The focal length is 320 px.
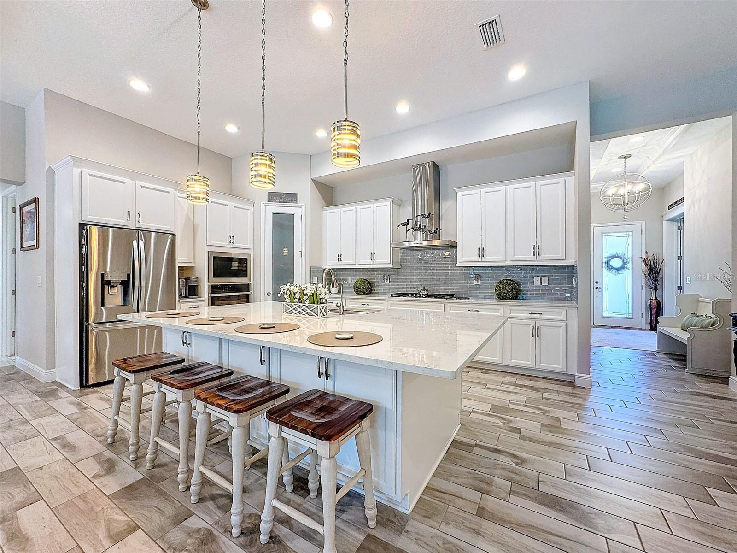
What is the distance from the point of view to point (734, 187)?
3213 mm

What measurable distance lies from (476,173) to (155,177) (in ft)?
13.7

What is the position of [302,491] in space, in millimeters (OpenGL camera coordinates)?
(-357, -1160, -1717)

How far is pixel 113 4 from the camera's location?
232cm

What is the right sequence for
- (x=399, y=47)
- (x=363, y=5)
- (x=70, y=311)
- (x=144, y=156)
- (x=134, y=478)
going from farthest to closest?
(x=144, y=156) → (x=70, y=311) → (x=399, y=47) → (x=363, y=5) → (x=134, y=478)

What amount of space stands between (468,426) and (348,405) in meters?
1.44

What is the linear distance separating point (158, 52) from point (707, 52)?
4.86 metres

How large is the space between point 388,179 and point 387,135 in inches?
34.1

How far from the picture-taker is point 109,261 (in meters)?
3.44

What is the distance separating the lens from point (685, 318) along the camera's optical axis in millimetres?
4461

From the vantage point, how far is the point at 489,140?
12.2 feet

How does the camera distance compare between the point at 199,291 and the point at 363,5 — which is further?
the point at 199,291

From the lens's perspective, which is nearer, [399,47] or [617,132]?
[399,47]

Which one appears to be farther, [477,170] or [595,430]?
[477,170]

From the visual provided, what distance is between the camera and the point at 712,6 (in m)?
2.31

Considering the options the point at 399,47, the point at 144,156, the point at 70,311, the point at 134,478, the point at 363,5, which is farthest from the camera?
the point at 144,156

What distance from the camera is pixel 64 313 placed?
3363 mm

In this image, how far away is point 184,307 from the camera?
414cm

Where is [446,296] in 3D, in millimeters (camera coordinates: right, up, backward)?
(1127, -289, -4590)

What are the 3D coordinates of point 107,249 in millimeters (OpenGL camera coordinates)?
(-2816, 290, -3426)

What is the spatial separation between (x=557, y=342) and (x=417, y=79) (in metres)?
3.14

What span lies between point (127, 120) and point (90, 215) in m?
1.54

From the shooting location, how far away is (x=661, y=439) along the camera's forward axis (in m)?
2.24
